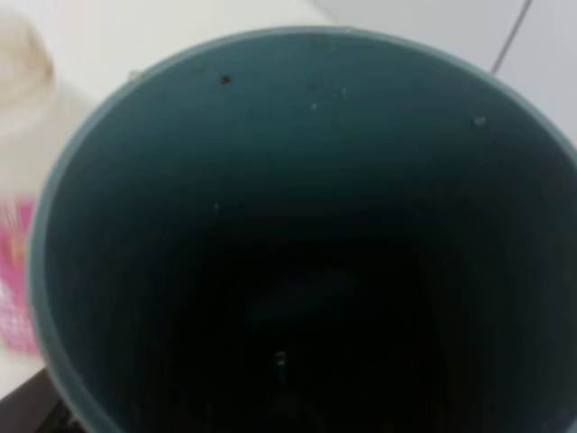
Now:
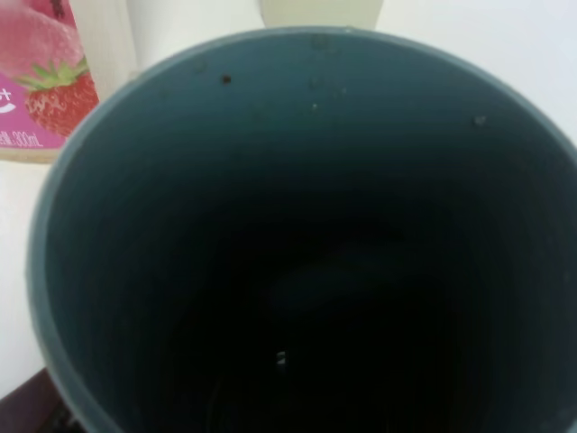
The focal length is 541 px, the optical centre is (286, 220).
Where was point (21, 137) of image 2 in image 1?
hidden
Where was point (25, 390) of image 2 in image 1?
on the gripper
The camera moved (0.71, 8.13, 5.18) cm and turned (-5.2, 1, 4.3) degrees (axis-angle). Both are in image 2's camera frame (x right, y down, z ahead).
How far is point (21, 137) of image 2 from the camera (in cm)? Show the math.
Match in image 1: hidden, so can't triangulate
Estimated depth ≈ 25.2 cm
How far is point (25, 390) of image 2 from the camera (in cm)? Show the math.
Match in image 1: it moves with the camera, so can't triangulate
Estimated depth ≈ 8.5 cm
